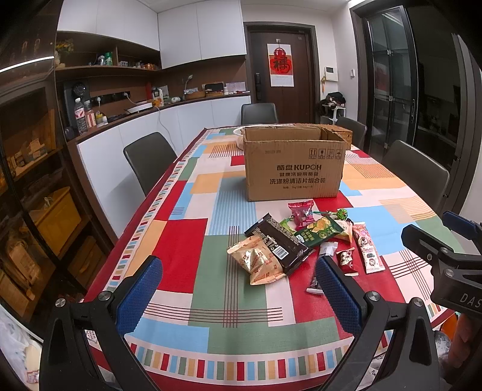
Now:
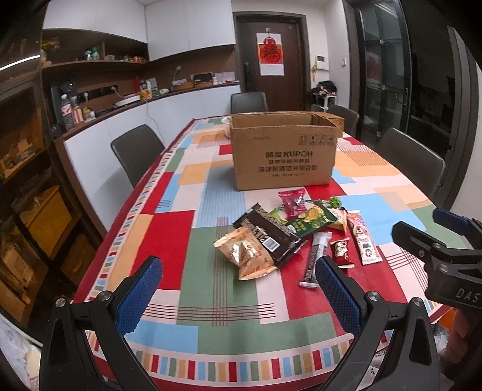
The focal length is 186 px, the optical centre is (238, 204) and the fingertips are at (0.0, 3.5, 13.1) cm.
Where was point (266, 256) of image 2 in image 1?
[275, 263]
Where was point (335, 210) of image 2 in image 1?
[341, 222]
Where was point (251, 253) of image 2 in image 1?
[262, 260]
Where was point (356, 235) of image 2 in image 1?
[361, 246]
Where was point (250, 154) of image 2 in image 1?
[262, 166]
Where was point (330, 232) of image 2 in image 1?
[336, 242]
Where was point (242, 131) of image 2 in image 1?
[255, 144]
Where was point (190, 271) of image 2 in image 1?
[203, 275]
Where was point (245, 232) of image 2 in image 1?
[256, 240]
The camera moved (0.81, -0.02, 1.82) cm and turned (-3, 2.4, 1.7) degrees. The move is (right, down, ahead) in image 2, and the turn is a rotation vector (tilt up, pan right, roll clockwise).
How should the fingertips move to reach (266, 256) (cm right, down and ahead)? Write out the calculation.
Match in image 1: (275, 263)
Lens distortion: small
With the camera's turn undone = (275, 263) rotated by (3, -2.4, -1.7) degrees = (268, 251)
Disparity in y = 251 - 256 = -5 px, too small to triangulate
Estimated depth ~ 25.3 cm
Right of the camera ~ 3.8 cm
Down from the camera ~ 7.3 cm
Offset = (right, down, depth) - fingertips = (3.8, 7.3, 25.3) - (0.0, 3.5, 13.1) = (3.8, 3.8, 12.2) cm
Would closing now pinch that exact spot? no
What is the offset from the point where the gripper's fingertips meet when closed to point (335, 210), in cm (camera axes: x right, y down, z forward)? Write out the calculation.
Match in image 1: (341, 222)
Lens distortion: too large to triangulate
Estimated depth ~ 30.1 cm
Right of the camera ~ 17.2 cm
Down from the camera ~ 1.1 cm
Offset = (right, down, depth) - fingertips = (17.2, 1.1, 30.1) - (0.0, 3.5, 13.1) = (17.2, -2.4, 17.0) cm
Would closing now pinch that exact spot? no
